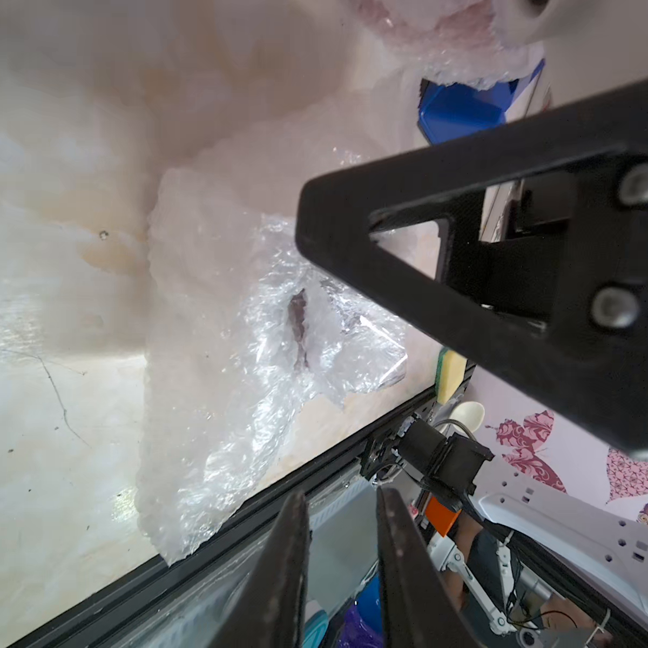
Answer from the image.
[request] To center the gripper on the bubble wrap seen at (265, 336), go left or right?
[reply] Looks like left.
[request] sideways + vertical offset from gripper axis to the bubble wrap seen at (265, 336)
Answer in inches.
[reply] Shift 1.0 in to the left and 0.8 in up.
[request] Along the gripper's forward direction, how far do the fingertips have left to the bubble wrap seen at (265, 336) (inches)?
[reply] Around 2.2 in to go.
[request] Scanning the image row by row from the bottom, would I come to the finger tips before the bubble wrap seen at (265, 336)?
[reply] Yes.
